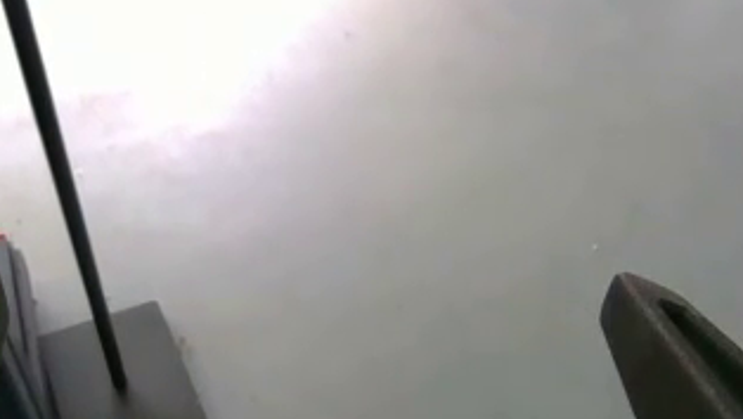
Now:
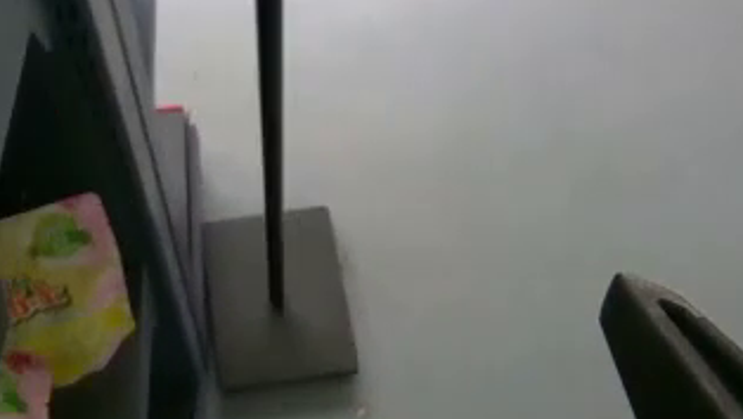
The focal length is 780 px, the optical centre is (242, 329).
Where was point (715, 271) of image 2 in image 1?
[509, 292]
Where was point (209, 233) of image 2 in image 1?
[45, 344]
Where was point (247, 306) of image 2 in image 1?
[91, 399]
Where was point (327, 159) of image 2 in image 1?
[157, 274]
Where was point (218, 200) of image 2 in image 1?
[50, 316]
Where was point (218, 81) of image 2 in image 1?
[38, 224]
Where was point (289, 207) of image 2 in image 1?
[118, 305]
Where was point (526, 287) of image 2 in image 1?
[351, 337]
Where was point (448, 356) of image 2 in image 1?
[295, 409]
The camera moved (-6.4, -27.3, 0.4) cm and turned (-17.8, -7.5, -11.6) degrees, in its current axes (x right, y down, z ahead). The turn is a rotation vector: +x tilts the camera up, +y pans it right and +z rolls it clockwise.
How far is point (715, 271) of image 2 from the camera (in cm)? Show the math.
In image 1: (509, 292)
Lens distortion: small
Corrected for the turn = (509, 292) rotated by (17.8, 7.5, 11.6) degrees = (677, 103)
Disparity in y = 103 - 271 = -168 px
Pixels from centre = 103 - 329 = -226 px
Depth = (focal length * move down - pixels from centre * move ahead) / disparity = (780 * (-27.3) - (-226) * 0.4) / (-168) = (-21294 - (-90.4)) / (-168) = -21203.6 / (-168) = 126.2 cm
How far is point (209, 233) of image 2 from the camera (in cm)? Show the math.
In image 1: (45, 344)
Lens distortion: small
Corrected for the turn = (45, 344) rotated by (17.8, 7.5, 11.6) degrees = (170, 68)
Disparity in y = 68 - 233 = -165 px
Pixels from centre = 68 - 329 = -261 px
Depth = (focal length * move down - pixels from centre * move ahead) / disparity = (780 * (-27.3) - (-261) * 0.4) / (-165) = (-21294 - (-104.4)) / (-165) = -21189.6 / (-165) = 128.4 cm
